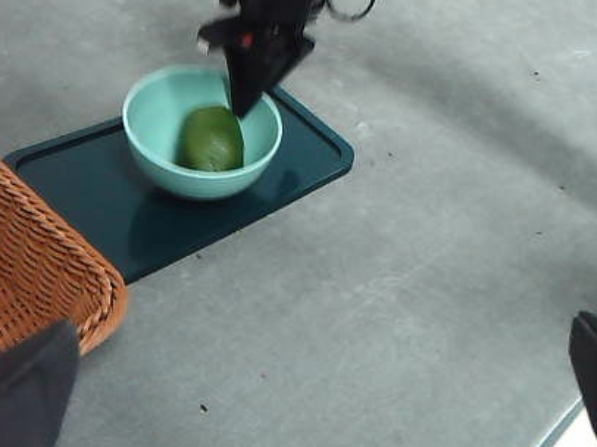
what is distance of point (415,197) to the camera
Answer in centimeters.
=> approx. 59.1 centimeters
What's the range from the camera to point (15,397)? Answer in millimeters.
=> approx. 105 millimeters
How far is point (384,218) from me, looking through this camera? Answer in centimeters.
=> approx. 56.9 centimeters
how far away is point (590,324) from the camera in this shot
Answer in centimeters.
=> approx. 11.3 centimeters
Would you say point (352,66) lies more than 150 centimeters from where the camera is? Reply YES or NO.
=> NO
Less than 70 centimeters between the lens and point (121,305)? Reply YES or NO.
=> YES
